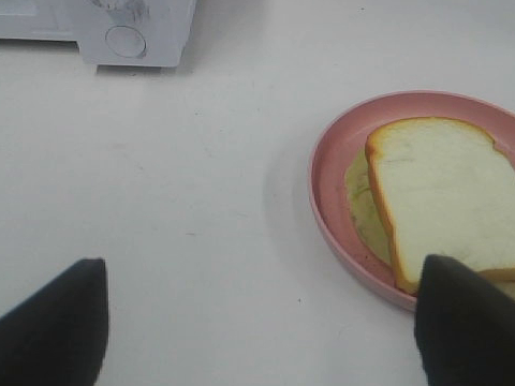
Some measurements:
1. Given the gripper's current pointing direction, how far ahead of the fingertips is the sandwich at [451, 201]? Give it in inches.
~9.2 inches
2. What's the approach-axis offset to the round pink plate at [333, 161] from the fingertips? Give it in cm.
~31.2 centimetres
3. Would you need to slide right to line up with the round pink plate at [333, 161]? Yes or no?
Yes
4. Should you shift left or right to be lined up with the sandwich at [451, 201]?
Right
